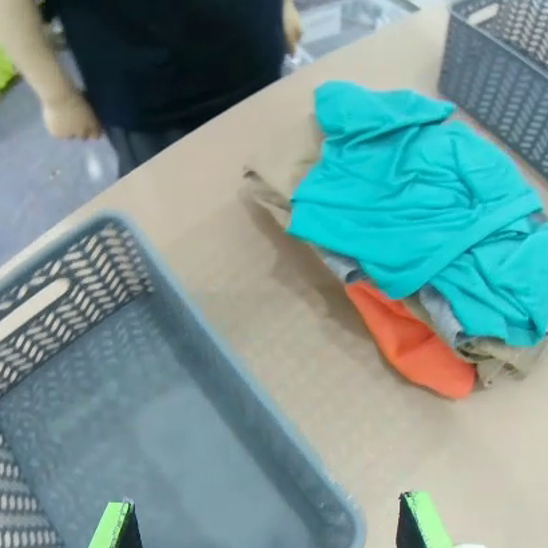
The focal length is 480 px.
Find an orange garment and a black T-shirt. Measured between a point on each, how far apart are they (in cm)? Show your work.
Orange garment: pixel (411, 346), depth ≈ 40.6 cm
Black T-shirt: pixel (163, 63), depth ≈ 56.6 cm
Offset across the image ≈ 45.7 cm
Depth offset = 56.6 - 40.6 = 16.0 cm
Total distance = √(offset across the image² + depth offset²) = √(45.7² + 16.0²) = 48.4 cm
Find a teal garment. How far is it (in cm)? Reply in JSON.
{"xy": [406, 194], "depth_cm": 35.7}
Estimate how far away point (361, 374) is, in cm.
42.6
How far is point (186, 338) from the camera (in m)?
0.43
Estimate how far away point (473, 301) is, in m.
0.33
